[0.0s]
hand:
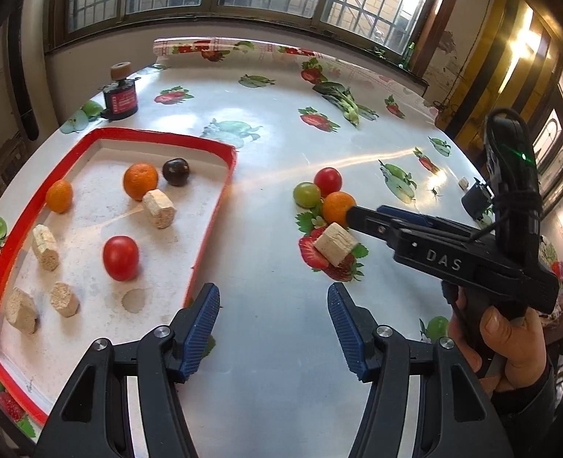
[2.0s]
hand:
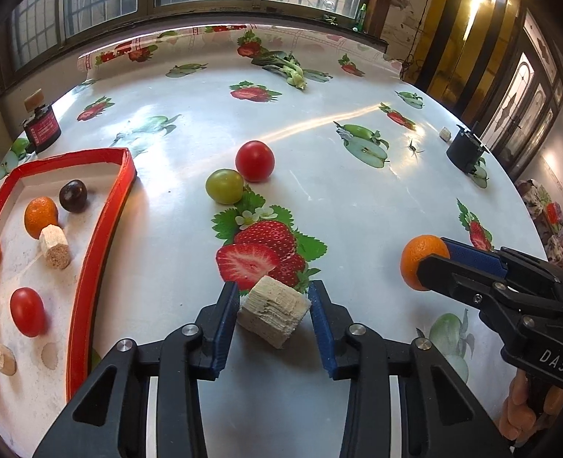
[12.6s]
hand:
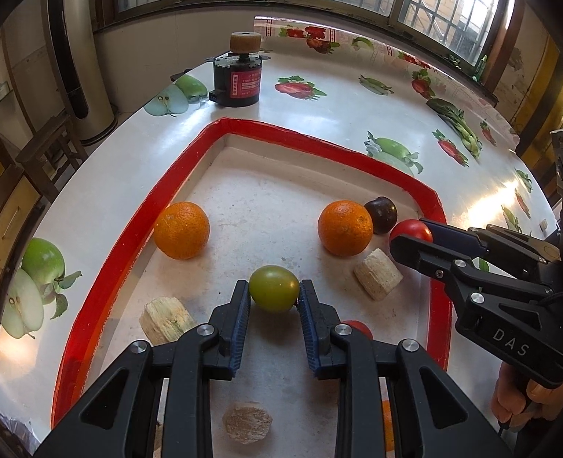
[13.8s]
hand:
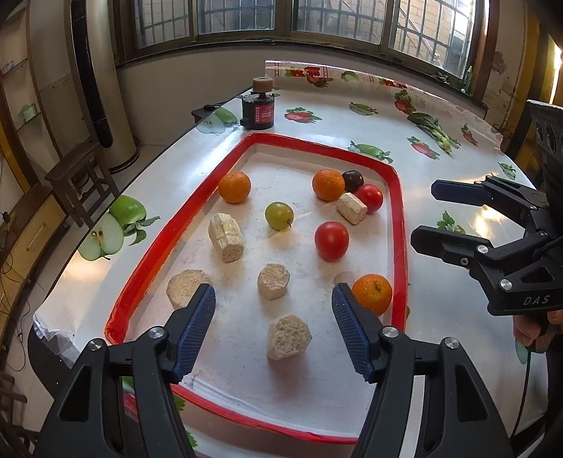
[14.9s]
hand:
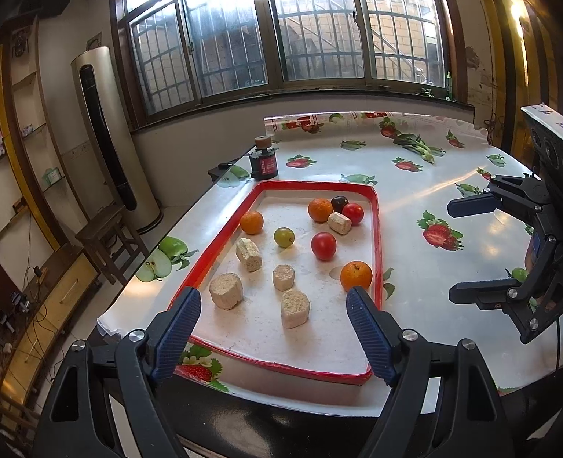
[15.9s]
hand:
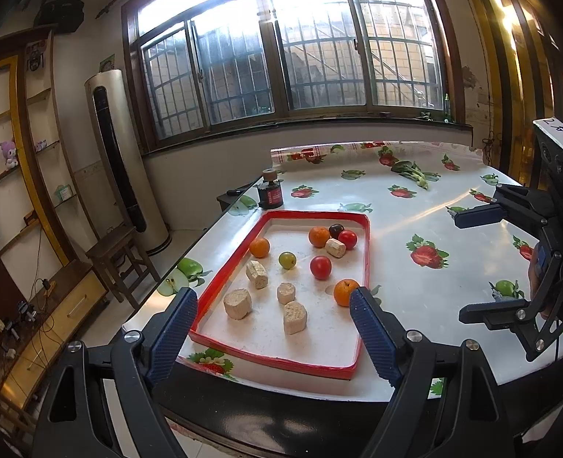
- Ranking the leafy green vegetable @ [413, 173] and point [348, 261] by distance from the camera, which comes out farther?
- the leafy green vegetable @ [413, 173]
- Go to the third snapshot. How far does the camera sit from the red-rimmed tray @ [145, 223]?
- 0.123 m
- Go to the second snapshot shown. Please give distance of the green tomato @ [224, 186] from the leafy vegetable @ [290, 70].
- 0.310 m
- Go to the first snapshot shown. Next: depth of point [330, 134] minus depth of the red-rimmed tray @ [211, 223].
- 0.175 m
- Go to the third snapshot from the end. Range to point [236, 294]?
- 0.177 m
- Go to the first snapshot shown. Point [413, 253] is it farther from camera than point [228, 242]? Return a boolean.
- false
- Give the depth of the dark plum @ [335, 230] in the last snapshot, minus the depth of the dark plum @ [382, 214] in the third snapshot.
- 0.239 m
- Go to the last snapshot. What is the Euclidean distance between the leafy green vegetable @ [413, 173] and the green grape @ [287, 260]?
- 0.512 m
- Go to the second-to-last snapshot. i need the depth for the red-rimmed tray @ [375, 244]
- 0.264 m
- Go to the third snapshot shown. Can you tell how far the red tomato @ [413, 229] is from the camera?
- 0.131 m
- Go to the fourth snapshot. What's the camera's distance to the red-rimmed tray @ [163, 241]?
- 0.178 m
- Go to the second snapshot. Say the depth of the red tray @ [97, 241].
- 0.104 m
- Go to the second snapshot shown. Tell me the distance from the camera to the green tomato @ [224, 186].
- 0.151 m
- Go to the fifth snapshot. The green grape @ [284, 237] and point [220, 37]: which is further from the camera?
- point [220, 37]
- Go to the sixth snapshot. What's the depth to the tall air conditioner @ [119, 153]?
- 1.411 m
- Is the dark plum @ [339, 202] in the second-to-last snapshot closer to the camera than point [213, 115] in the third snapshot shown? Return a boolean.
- false
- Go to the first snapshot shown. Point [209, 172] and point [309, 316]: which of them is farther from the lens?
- point [209, 172]
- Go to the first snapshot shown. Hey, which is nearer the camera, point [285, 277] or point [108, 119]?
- point [285, 277]
